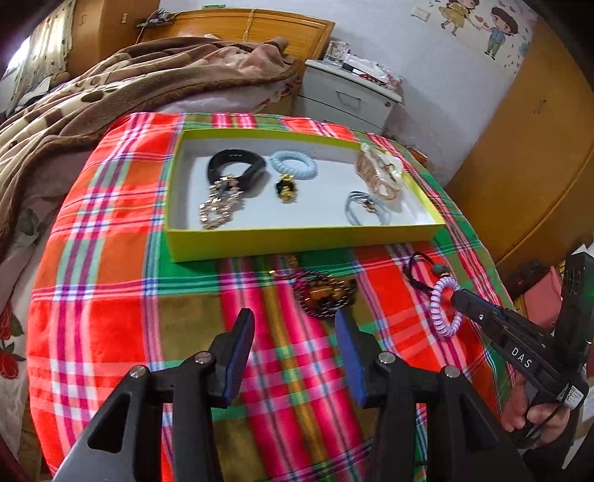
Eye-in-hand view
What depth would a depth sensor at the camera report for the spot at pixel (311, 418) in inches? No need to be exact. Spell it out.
four inches
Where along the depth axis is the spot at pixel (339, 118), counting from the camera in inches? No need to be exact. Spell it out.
thirty-one inches
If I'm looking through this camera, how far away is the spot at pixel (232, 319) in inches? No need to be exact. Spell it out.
five inches
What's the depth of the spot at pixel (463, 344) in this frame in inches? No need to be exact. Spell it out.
seven inches
